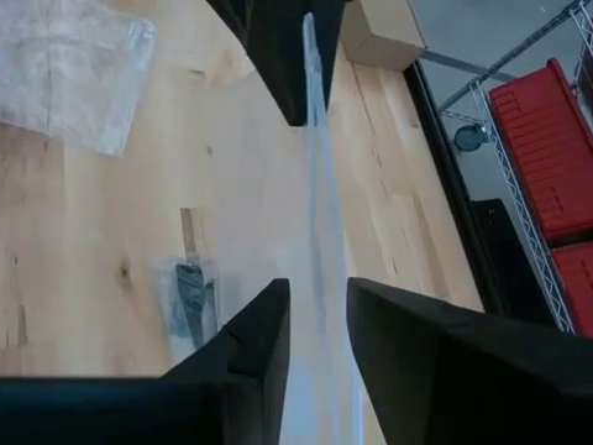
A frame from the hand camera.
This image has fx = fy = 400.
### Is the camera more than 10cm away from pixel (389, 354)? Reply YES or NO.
NO

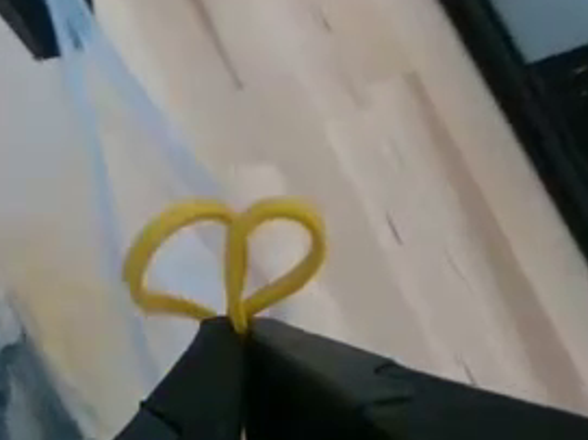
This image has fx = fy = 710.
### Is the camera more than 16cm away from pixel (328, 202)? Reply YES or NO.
YES

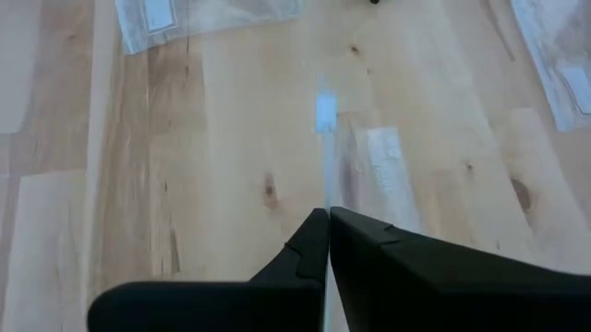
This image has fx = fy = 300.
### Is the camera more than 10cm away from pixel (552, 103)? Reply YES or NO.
YES

